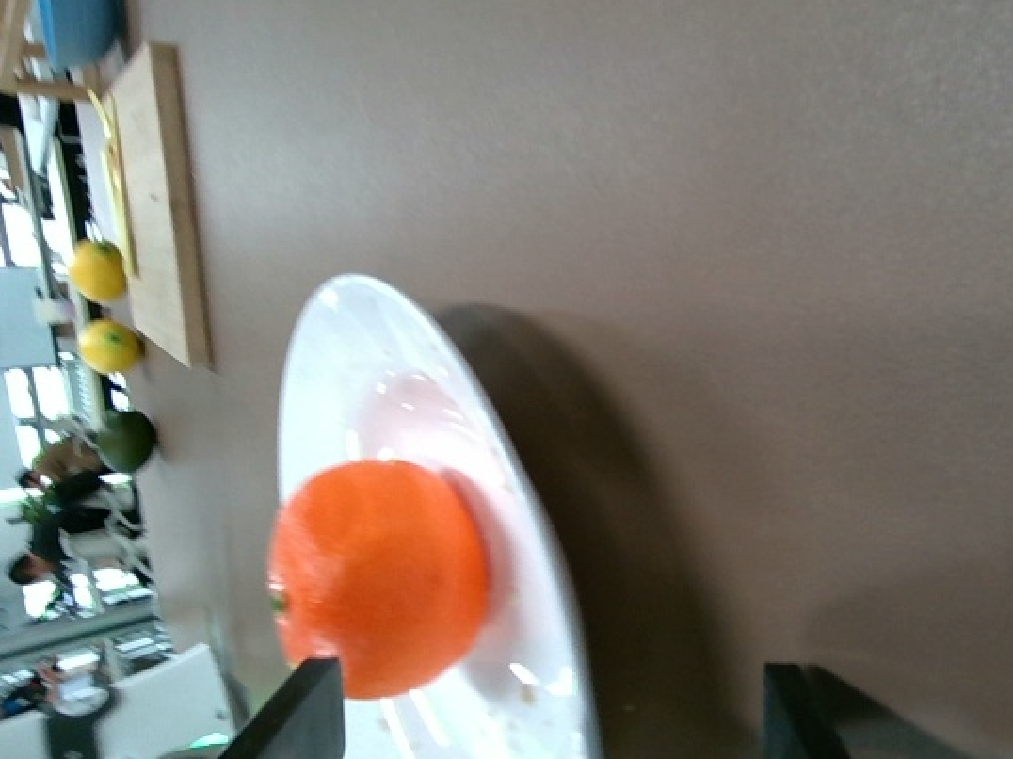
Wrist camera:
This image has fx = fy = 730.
Operator: What's the range from the camera to the orange @ (379,573) (centimetres)?
Robot: Roughly 19.7 cm.
Operator: For a two-finger grasp, how wide is the orange @ (379,573) (centimetres)?
Robot: Roughly 5.9 cm.
